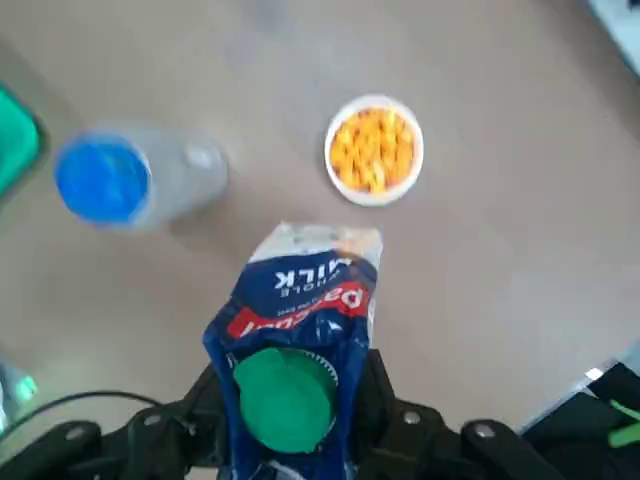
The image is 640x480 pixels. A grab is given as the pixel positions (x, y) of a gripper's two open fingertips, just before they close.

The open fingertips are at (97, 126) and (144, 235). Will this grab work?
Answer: Yes

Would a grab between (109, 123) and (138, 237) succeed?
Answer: Yes

